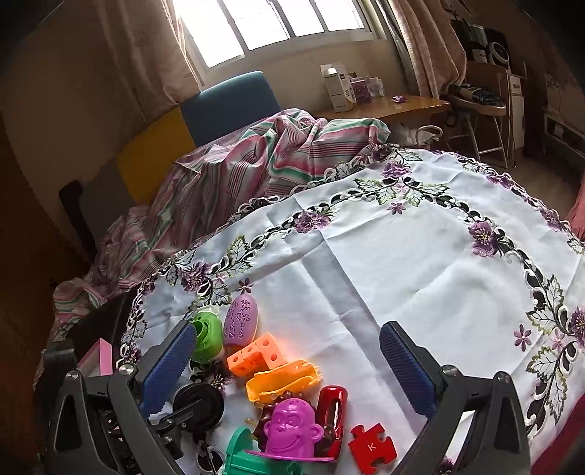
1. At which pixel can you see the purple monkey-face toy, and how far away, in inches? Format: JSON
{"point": [291, 426], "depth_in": 4}
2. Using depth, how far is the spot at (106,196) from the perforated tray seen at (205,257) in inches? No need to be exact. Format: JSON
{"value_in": null}
